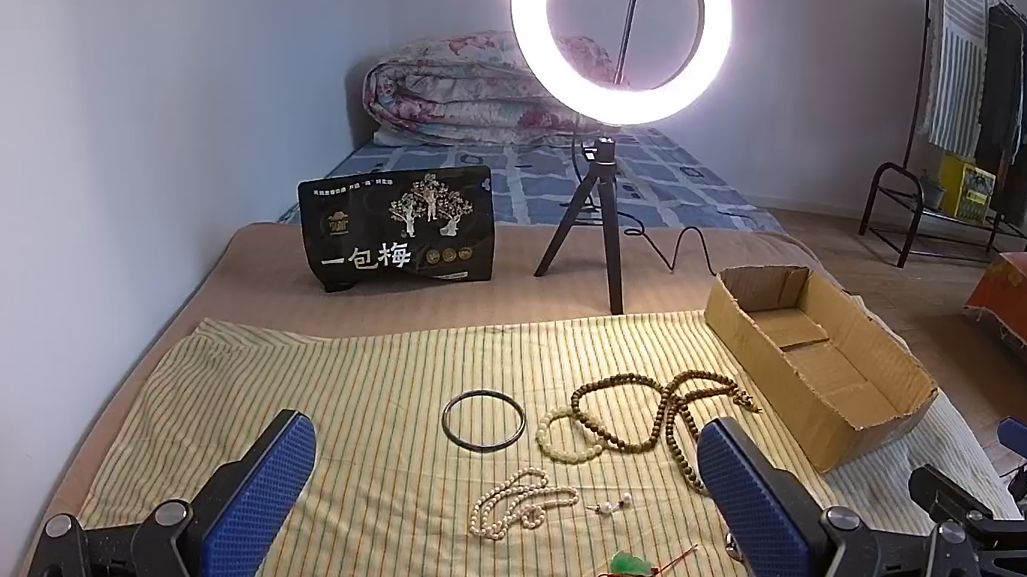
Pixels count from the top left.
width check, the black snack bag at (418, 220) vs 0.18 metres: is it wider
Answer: No.
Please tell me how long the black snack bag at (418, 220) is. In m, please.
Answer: About 0.233 metres.
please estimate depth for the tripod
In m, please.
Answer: About 0.509 metres.
